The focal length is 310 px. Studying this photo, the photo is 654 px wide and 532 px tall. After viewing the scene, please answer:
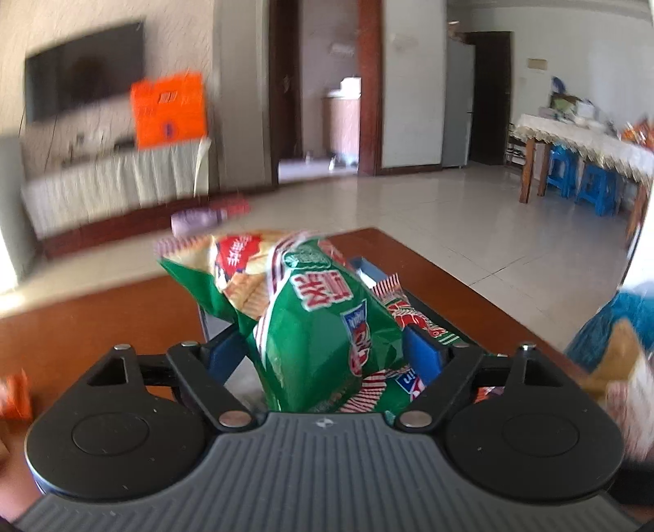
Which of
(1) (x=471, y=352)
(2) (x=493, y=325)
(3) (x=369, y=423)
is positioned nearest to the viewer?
(3) (x=369, y=423)

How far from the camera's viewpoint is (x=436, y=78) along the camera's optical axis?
248.3 cm

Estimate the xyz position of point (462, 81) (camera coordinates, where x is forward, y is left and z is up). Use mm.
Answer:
(2639, -1468, 1859)

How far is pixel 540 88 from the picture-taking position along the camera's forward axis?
274.3 centimetres

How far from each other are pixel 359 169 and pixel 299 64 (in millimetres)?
1499

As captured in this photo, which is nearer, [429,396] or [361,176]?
[429,396]

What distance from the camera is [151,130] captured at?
53.98 inches

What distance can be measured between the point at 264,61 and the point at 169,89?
79.6cm

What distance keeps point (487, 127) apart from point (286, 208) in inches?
130.10

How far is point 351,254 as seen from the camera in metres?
0.406

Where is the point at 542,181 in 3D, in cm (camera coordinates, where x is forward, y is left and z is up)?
(234.1, -210.5, 70.6)

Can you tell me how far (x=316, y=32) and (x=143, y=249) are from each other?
3.074 metres

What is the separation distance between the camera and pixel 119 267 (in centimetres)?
127.0

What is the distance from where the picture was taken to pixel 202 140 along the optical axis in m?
1.498

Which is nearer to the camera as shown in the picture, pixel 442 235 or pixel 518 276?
pixel 518 276

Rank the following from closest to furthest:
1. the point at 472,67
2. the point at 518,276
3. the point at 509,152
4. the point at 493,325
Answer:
the point at 493,325 → the point at 518,276 → the point at 472,67 → the point at 509,152

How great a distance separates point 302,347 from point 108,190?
5.877 ft

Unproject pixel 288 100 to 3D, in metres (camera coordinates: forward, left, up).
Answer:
(3.193, 0.426, 1.784)

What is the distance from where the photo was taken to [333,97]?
3135mm

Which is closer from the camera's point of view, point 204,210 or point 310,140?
point 204,210

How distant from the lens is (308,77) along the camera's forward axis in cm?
314.4

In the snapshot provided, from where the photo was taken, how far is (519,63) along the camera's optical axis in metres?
2.857

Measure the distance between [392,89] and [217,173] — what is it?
1.642 metres
